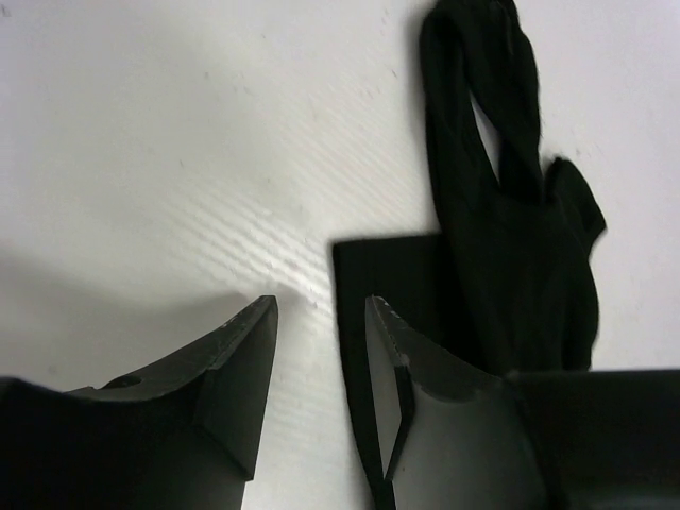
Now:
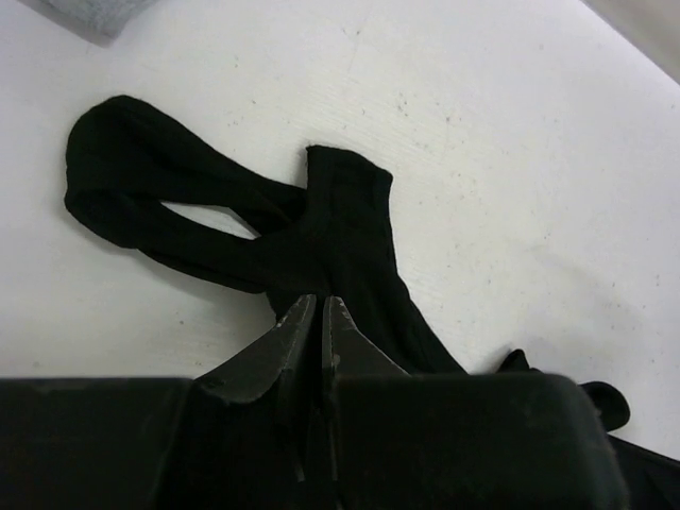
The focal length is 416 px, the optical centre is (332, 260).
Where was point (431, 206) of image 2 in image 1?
hidden
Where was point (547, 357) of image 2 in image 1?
hidden
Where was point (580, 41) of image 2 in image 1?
out of view
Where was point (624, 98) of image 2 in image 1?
out of view
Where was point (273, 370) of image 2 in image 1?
on the gripper
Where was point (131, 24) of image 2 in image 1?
out of view
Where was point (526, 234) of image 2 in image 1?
[623, 301]
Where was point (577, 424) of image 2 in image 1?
on the gripper
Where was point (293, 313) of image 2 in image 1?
on the gripper
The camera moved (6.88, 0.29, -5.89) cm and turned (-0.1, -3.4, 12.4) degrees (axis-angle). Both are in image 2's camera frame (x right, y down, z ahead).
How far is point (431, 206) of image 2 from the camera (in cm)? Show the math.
In image 1: hidden, so can't triangulate
Estimated depth ≈ 30.4 cm
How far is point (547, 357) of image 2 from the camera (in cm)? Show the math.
In image 1: hidden, so can't triangulate
Estimated depth ≈ 34.5 cm
